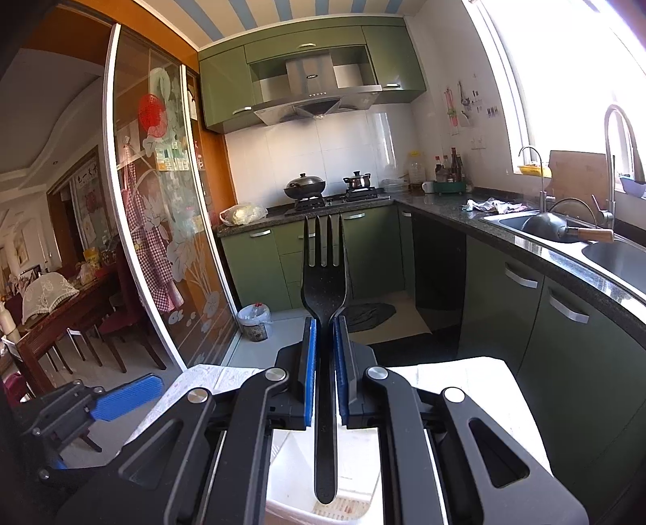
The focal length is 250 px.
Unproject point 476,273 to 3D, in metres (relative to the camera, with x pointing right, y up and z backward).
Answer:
(0.546, -0.024, -0.754)

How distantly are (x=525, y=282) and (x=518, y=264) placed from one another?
0.195 ft

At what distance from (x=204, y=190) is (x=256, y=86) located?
96.7 cm

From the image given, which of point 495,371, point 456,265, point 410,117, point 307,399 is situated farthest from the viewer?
point 410,117

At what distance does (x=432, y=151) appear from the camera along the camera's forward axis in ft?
5.899

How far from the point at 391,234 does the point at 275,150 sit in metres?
1.241

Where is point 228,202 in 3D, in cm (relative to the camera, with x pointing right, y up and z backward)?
(-78.9, 55.4, -198.2)

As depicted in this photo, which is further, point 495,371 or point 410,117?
point 410,117

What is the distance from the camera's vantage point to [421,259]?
1.342 meters

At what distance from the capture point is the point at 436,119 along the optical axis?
5.154 ft

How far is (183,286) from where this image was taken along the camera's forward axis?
4.029ft

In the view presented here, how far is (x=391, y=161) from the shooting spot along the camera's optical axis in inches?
80.60

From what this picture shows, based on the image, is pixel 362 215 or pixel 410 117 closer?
pixel 362 215

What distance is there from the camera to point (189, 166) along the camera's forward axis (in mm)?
1396

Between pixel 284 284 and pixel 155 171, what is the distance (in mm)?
1194

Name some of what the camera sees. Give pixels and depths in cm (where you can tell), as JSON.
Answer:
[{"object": "white plastic bin", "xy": [291, 477], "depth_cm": 21.0}, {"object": "black plastic fork", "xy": [324, 282], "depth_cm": 13.0}, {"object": "glass sliding door", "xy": [162, 226]}]

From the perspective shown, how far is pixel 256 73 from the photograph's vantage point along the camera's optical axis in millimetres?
1597

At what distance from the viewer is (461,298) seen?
904 millimetres
